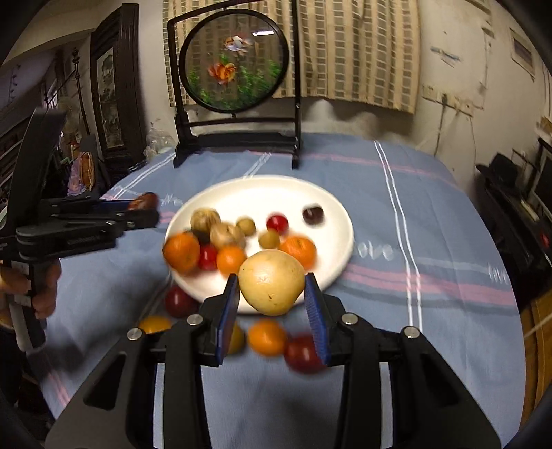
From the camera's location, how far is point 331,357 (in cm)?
6.1

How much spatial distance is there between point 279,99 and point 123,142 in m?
1.23

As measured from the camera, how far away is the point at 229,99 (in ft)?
1.56

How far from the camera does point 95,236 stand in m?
0.10

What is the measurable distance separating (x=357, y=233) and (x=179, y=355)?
288 millimetres

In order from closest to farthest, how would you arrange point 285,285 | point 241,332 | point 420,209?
1. point 285,285
2. point 241,332
3. point 420,209

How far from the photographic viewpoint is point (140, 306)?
0.22 meters

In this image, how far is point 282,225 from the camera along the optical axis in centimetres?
28.5

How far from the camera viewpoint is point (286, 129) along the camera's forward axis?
1.09 metres

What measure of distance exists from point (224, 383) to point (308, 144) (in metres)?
0.60

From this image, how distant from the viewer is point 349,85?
0.80 metres

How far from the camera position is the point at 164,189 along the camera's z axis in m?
0.45

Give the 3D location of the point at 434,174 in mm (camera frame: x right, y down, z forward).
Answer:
(408, -128, 412)

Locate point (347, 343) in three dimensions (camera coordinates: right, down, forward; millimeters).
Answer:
(27, 43, 65)

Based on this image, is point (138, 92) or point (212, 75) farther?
point (138, 92)

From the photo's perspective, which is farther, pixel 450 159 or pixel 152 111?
pixel 152 111

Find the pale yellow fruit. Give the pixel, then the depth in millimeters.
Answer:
(272, 282), 104 millimeters

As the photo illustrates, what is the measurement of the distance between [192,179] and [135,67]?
144.4 centimetres
